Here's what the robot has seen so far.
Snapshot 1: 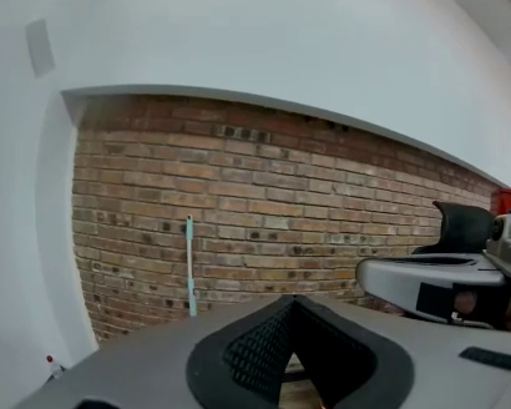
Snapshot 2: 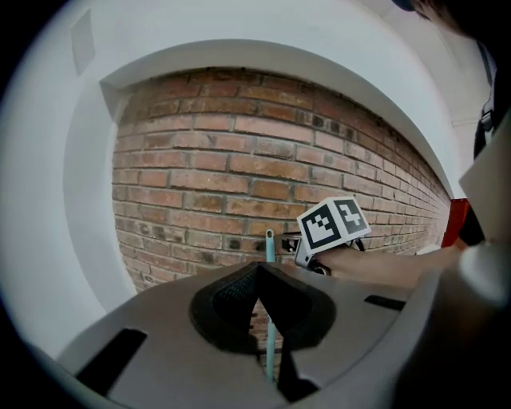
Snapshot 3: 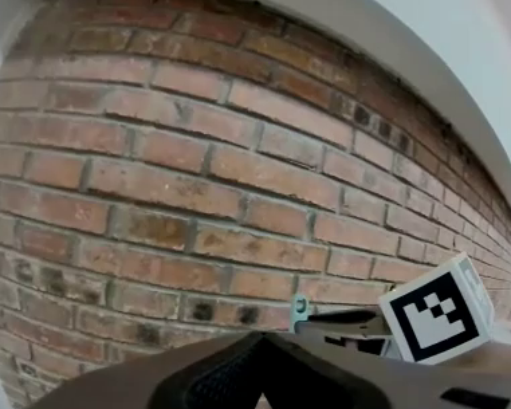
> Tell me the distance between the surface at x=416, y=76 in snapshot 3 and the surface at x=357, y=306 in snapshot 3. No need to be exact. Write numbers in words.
forty-nine centimetres
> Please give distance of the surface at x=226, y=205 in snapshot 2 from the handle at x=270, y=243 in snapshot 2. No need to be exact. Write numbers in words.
sixteen centimetres
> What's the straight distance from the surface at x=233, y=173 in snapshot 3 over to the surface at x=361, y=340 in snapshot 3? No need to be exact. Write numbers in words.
twenty-seven centimetres
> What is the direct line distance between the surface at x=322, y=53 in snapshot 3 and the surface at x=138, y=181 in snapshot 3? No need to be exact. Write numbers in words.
forty centimetres
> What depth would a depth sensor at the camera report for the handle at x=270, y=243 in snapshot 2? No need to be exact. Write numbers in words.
thirty-three centimetres
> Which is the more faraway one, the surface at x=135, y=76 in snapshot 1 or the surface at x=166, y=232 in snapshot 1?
the surface at x=166, y=232 in snapshot 1
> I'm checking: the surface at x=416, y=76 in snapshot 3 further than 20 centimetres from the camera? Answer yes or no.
yes
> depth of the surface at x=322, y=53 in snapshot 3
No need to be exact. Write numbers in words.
thirty-five centimetres
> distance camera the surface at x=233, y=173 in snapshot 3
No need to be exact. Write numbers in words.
thirty-one centimetres
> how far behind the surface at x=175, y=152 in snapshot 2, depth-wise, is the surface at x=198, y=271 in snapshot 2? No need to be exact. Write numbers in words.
six centimetres
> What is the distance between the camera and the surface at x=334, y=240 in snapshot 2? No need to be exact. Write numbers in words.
fourteen centimetres
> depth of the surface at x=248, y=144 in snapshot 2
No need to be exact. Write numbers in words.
thirty-one centimetres
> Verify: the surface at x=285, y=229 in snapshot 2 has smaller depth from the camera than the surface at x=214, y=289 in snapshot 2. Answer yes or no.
no
